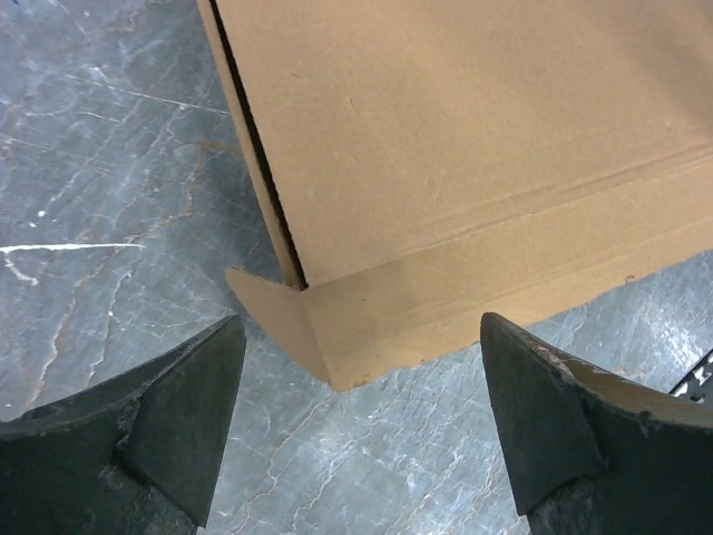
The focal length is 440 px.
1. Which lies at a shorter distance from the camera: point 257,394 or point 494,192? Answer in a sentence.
Point 494,192 is the nearer one.
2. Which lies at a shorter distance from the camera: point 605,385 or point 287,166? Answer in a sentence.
Point 605,385 is the nearer one.
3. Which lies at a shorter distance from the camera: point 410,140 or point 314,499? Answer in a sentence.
Point 410,140 is the nearer one.
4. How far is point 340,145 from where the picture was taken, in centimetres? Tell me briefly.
Depth: 16.5 cm.
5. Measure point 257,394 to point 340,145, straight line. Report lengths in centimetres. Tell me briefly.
About 14.8 cm apart.
